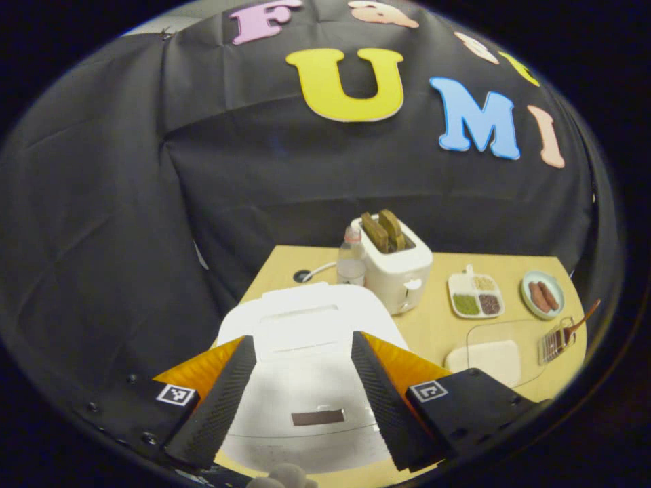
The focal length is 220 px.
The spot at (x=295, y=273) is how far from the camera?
670 mm
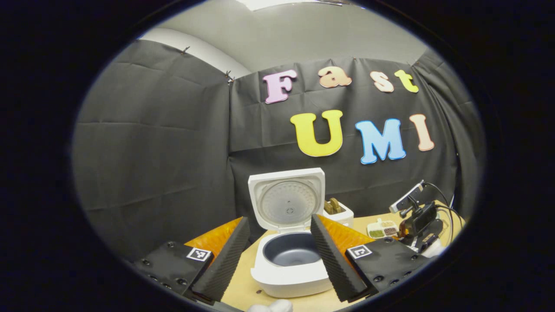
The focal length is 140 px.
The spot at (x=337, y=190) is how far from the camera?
864 mm
